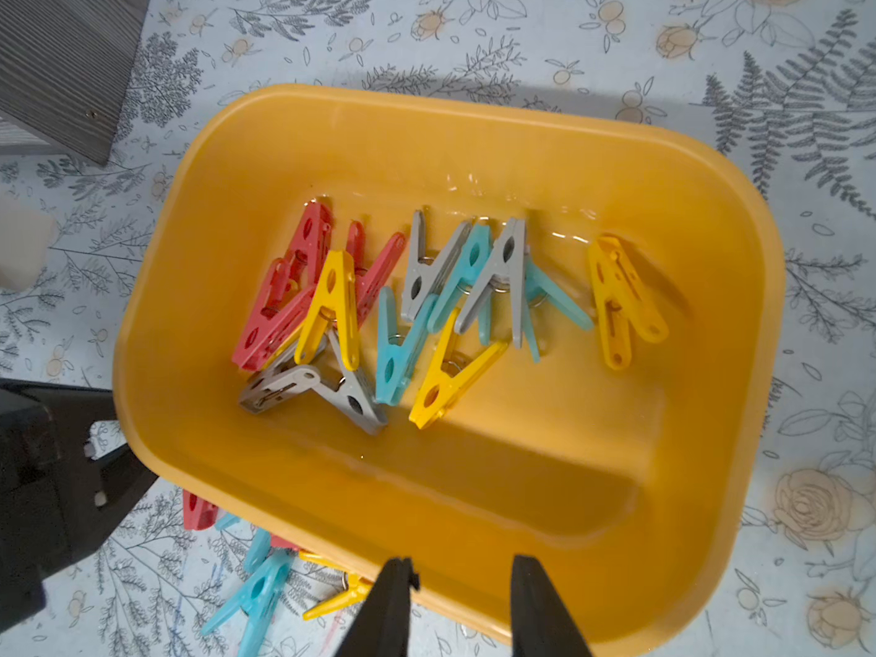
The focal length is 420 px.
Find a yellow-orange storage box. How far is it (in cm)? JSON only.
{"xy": [514, 487], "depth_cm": 19.6}
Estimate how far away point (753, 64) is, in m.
0.203
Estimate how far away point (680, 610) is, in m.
0.120
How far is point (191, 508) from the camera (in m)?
0.209
